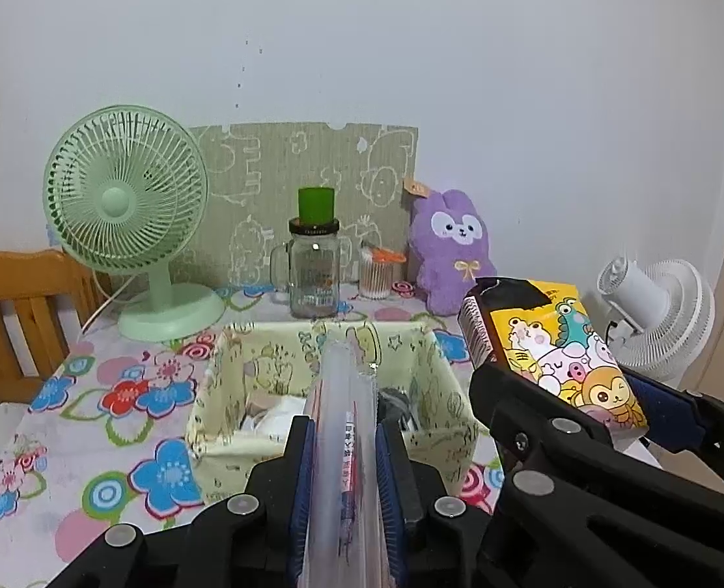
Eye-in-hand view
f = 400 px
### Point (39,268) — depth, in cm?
Estimated at 55.5 centimeters.

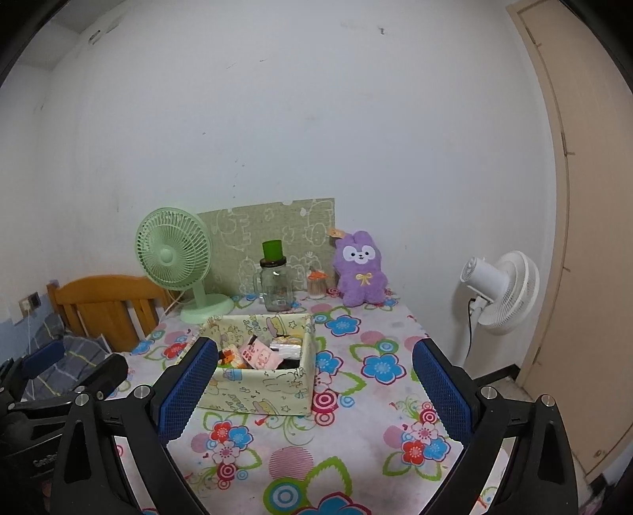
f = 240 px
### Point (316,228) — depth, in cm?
Estimated at 72.9 centimeters.

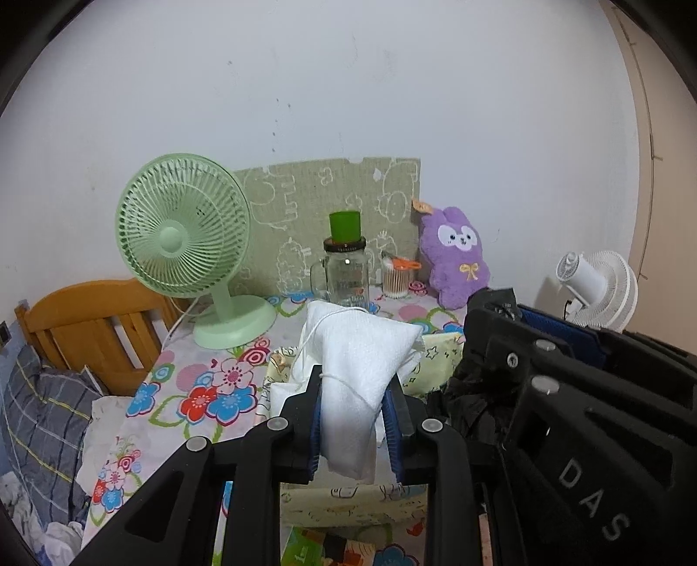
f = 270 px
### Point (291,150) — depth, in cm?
Estimated at 45.6 centimeters.

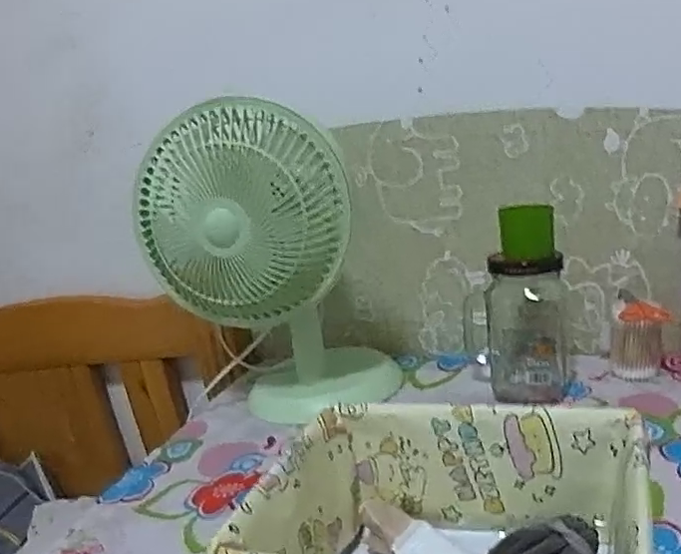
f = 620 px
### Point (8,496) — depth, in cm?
Estimated at 90.2 centimeters.

